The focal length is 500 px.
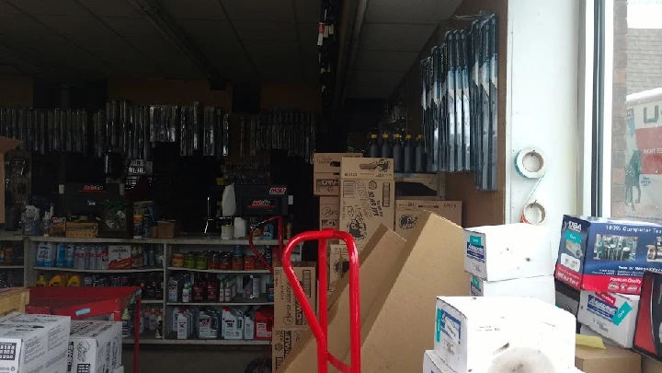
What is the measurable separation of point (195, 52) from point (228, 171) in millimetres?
2093

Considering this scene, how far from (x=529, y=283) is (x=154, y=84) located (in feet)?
20.8

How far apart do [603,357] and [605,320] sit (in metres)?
0.16

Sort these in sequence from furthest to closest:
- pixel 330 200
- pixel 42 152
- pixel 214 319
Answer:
pixel 42 152, pixel 214 319, pixel 330 200

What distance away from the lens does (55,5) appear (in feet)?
13.6

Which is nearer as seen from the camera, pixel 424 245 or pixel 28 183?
pixel 424 245

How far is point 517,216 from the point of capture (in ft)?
7.80

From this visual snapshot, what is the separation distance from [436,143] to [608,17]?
1.15m

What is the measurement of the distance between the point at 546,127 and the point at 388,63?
234 centimetres

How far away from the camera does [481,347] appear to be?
1174 millimetres

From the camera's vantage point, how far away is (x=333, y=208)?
3.90m

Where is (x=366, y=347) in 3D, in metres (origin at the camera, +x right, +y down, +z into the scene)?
(0.14, 0.62, 1.91)

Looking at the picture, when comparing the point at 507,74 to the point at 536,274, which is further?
the point at 507,74

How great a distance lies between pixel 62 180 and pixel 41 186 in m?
0.25

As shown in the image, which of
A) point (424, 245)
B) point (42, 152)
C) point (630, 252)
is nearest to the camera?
point (630, 252)

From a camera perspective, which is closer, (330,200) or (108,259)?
(330,200)

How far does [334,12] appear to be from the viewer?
3.47m

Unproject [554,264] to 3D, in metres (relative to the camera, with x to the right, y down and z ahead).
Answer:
(0.84, 0.29, 1.86)

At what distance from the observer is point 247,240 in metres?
5.07

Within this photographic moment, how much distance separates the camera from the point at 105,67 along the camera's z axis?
6.27 meters

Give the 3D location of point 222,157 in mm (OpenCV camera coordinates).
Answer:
(-1454, -393, 6613)

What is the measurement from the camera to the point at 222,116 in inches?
245

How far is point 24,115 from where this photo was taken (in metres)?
6.15
